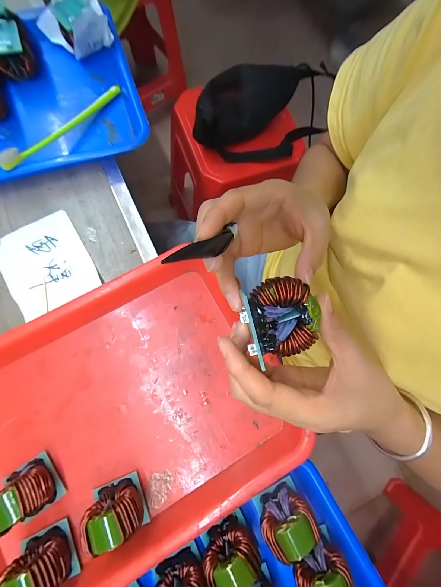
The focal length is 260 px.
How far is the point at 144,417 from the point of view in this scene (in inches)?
10.88

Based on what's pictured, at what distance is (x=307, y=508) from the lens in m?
0.234

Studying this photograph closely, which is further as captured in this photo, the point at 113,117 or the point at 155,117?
the point at 155,117

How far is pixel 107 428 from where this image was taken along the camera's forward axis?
0.273m

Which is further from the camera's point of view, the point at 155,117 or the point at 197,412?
the point at 155,117

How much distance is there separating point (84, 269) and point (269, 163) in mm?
521

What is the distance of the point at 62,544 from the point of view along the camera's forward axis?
0.233m

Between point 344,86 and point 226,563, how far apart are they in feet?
1.529

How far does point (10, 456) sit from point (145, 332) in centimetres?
17.8

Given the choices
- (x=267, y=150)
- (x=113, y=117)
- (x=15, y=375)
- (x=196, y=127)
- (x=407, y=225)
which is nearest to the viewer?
(x=407, y=225)

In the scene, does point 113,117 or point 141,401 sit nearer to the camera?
point 141,401

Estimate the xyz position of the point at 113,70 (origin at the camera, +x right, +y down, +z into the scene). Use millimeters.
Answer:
(-156, -325, 373)

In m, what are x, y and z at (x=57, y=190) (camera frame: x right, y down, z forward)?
(-0.212, -0.134, 0.333)

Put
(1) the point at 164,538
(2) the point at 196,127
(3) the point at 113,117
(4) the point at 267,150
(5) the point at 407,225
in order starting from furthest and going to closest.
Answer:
1. (4) the point at 267,150
2. (2) the point at 196,127
3. (3) the point at 113,117
4. (1) the point at 164,538
5. (5) the point at 407,225

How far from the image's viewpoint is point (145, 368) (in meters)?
0.287

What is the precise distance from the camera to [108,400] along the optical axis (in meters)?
0.277

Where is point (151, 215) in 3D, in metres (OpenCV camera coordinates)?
(-0.328, -0.369, 1.216)

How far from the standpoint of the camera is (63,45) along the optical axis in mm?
382

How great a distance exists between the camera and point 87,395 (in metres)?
0.277

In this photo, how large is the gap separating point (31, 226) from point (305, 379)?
0.354 m

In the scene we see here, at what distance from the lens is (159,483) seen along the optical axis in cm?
26.4

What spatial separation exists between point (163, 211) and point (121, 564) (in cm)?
121.2

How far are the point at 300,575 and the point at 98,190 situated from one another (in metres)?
0.462
